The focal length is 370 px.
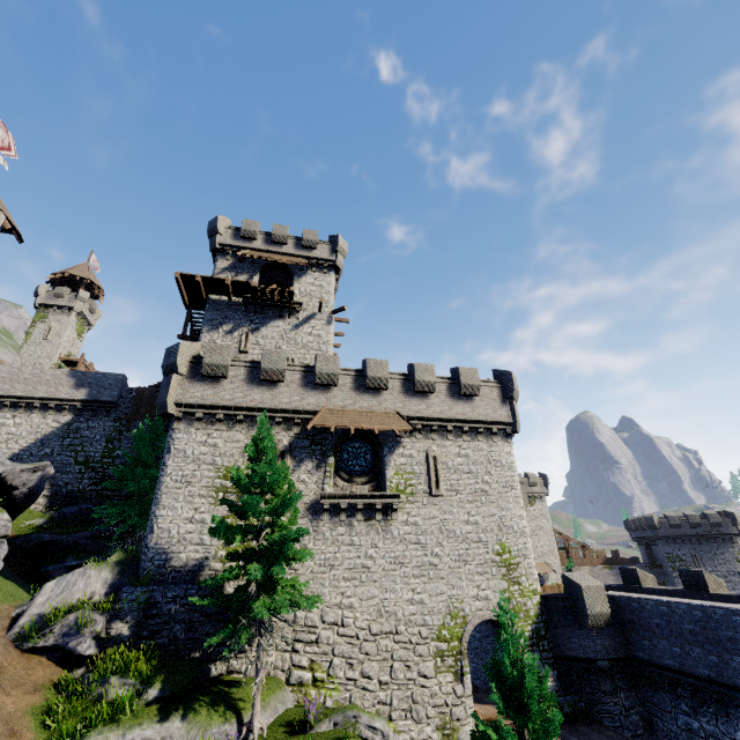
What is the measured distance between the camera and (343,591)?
57.2 ft

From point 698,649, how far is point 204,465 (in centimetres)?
2289

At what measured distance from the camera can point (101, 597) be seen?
49.5 ft

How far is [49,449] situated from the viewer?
1120 inches

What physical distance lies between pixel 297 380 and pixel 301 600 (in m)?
11.2

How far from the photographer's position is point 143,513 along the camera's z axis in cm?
2327

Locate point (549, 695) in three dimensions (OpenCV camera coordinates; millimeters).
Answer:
(4935, 8934, 10156)

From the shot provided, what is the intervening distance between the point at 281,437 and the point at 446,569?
430 inches

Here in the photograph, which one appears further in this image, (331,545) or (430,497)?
(430,497)

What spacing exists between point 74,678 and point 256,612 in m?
7.14

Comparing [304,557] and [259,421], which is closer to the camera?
[304,557]

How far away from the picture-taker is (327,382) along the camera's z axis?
832 inches

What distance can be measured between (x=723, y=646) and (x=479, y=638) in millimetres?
11647

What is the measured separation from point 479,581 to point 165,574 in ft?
49.0

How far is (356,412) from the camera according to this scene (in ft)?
68.8

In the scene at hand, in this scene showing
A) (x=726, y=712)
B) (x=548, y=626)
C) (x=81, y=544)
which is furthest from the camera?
(x=81, y=544)

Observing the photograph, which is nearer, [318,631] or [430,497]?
[318,631]

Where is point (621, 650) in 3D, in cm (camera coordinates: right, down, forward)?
(1222, 1363, 1798)

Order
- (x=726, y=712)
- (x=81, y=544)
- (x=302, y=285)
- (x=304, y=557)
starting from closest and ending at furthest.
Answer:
(x=304, y=557)
(x=726, y=712)
(x=81, y=544)
(x=302, y=285)

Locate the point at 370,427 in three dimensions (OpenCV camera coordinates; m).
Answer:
(0.03, 3.11, 20.09)

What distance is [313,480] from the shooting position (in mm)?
19281

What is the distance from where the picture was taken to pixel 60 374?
100 feet

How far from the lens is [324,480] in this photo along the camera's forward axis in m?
19.3
